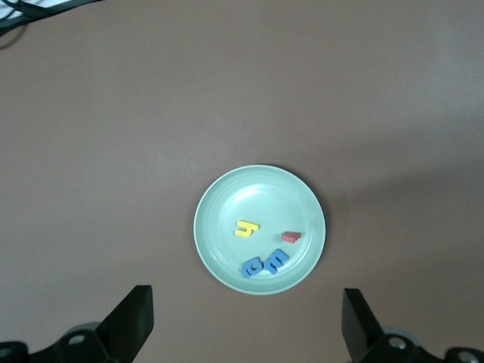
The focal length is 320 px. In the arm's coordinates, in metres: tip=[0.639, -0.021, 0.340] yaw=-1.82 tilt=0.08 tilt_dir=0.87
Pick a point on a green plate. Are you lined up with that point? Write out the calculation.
Green plate: pixel (265, 196)
Spot straight below the gripper: (278, 210)
Gap right in the image ≈ -0.020 m
Gap up in the image ≈ 0.024 m
Image right, in the arm's axes = (cos(yaw), sin(yaw)) = (cos(-1.82), sin(-1.82)) = (-0.247, -0.969)
Image up, in the arm's axes = (-sin(yaw), cos(yaw)) = (0.969, -0.247)
Move = gap right × image right + gap up × image up = -0.020 × (-0.247, -0.969) + 0.024 × (0.969, -0.247) = (0.028, 0.013) m
Target = tip + move = (0.639, -0.021) + (0.028, 0.013) = (0.667, -0.008) m
Length of the move = √(0.028² + 0.013²) = 0.031 m
Lined up (within 0.02 m)? 0.031 ≥ 0.02, so no
